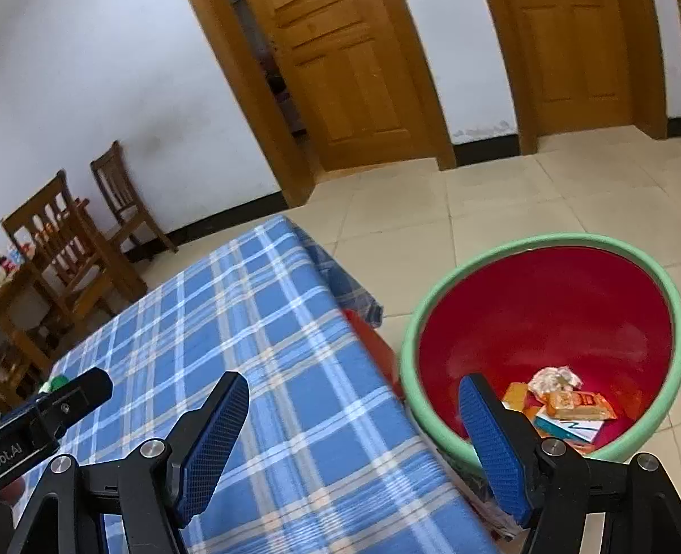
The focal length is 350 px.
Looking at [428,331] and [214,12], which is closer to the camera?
[428,331]

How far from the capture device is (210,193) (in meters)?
2.066

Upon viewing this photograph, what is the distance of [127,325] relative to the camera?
487mm

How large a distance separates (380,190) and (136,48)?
66.11 inches

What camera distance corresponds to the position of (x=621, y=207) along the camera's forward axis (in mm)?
1002

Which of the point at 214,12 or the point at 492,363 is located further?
the point at 214,12

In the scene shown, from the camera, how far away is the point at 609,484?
0.055 metres

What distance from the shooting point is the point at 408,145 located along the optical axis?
187.7 centimetres

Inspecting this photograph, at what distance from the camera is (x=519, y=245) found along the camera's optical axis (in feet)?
1.064

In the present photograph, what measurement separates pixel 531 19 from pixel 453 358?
6.085ft

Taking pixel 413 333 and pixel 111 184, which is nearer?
pixel 413 333

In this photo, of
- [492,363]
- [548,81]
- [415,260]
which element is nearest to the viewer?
[492,363]

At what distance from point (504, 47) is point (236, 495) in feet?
5.823

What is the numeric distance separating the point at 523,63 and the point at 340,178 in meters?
1.267

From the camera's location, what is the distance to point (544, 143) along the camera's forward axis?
1.567m

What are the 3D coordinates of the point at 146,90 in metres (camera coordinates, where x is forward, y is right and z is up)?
(1.632, -1.159, 1.106)

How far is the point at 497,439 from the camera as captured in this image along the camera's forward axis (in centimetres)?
7.6

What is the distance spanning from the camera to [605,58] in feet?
4.020

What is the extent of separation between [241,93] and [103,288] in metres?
1.187

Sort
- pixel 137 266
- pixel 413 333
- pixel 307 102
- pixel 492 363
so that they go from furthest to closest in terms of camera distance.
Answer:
1. pixel 137 266
2. pixel 307 102
3. pixel 492 363
4. pixel 413 333

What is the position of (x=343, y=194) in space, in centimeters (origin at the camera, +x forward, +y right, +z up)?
(191.3, 1.4, 46.0)

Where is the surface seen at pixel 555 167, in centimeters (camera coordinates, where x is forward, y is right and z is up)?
(135.2, 99.3, 51.5)

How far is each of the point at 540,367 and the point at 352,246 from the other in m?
1.095
